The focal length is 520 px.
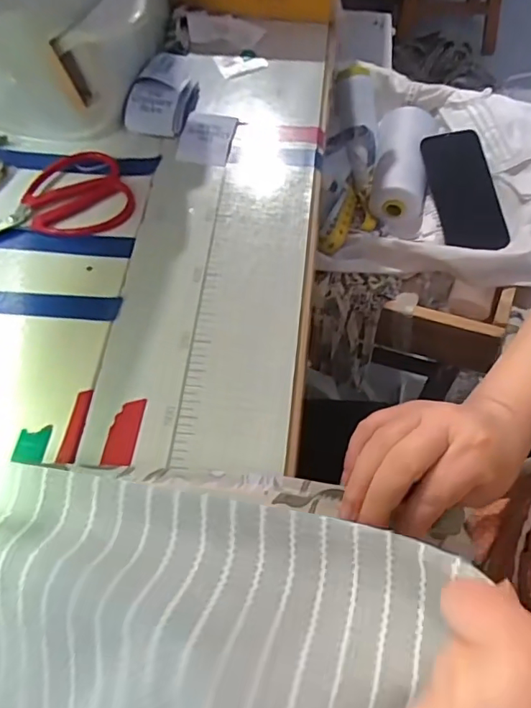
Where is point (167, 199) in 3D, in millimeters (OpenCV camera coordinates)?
(-67, -111, 389)

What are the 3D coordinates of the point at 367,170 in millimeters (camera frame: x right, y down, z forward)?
(144, -254, 700)

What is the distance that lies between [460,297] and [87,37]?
44.7 cm

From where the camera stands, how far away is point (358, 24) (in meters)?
1.048

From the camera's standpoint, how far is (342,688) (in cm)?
20.3

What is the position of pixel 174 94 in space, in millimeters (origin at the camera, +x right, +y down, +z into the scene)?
(-65, -198, 410)

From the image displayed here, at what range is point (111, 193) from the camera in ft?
1.276

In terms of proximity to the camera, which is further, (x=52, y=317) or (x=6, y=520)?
(x=52, y=317)

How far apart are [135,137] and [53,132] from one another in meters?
0.063

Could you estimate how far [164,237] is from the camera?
0.371 meters

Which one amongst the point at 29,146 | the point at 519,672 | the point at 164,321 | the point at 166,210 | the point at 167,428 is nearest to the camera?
the point at 519,672

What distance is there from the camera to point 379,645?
0.686 feet

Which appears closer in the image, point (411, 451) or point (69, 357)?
point (411, 451)

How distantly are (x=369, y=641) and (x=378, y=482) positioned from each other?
83 millimetres

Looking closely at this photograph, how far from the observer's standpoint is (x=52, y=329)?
0.353 m

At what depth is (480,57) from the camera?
1.566 m

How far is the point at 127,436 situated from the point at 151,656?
121 millimetres

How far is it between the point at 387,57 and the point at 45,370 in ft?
3.669

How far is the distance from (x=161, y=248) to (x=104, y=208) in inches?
2.09

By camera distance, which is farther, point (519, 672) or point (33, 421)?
point (33, 421)

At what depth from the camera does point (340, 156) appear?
725 mm

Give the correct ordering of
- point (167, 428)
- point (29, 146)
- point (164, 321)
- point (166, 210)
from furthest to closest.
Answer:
point (29, 146) > point (166, 210) > point (164, 321) > point (167, 428)

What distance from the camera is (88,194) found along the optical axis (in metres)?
0.390
